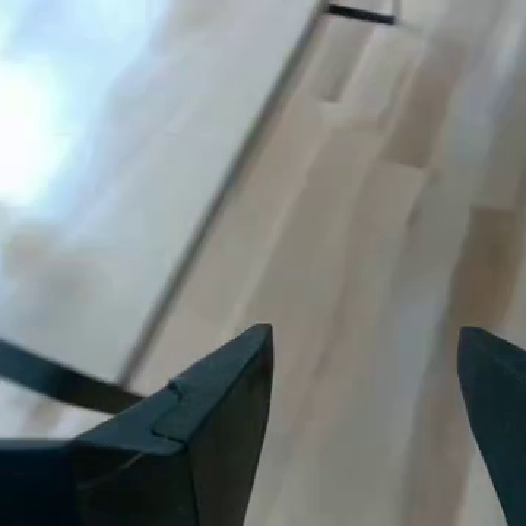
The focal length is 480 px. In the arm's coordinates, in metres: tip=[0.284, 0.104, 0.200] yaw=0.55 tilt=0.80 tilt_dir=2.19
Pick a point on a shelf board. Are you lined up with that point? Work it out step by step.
Shelf board: pixel (81, 176)
Going straight down, the gripper lands at: (375, 444)
Gap right in the image ≈ -0.134 m
Gap up in the image ≈ 0.105 m
Image right, in the arm's axes = (cos(yaw), sin(yaw)) = (cos(0.55), sin(0.55)) = (0.853, 0.523)
Image up, in the arm's axes = (-sin(yaw), cos(yaw)) = (-0.523, 0.853)
Move = gap right × image right + gap up × image up = -0.134 × (0.853, 0.523) + 0.105 × (-0.523, 0.853) = (-0.169, 0.019) m
Target = tip + move = (0.284, 0.104) + (-0.169, 0.019) = (0.115, 0.123) m
Distance to move = √((-0.169)² + 0.019²) = 0.170 m
Lined up (within 0.02 m)? 0.170 ≥ 0.02, so no
